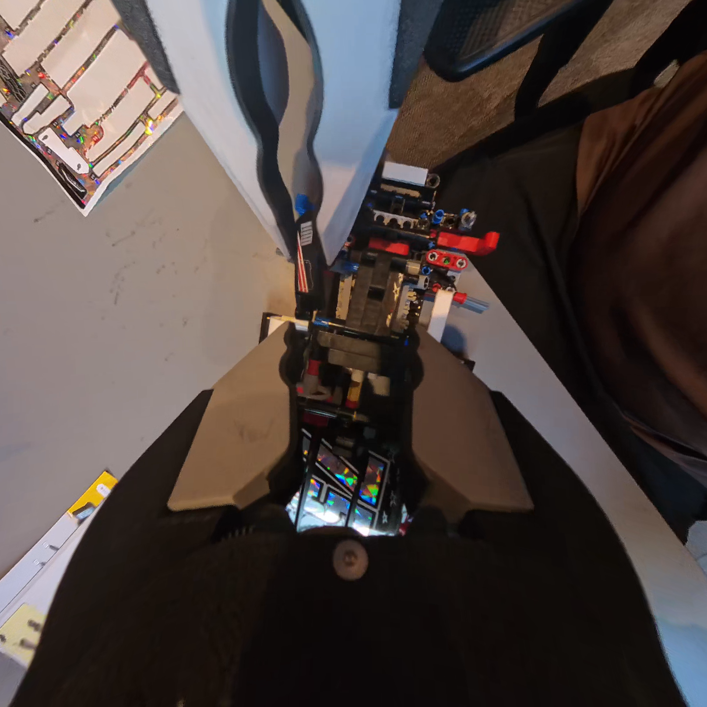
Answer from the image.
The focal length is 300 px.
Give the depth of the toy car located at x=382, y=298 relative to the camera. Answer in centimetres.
15.2
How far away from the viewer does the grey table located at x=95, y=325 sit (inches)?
8.6
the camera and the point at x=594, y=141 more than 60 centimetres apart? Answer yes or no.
no
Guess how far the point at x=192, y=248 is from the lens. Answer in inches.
8.1
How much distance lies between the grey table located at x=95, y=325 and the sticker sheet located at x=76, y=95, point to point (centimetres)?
15.1
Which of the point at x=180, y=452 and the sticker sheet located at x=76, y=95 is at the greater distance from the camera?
sticker sheet located at x=76, y=95
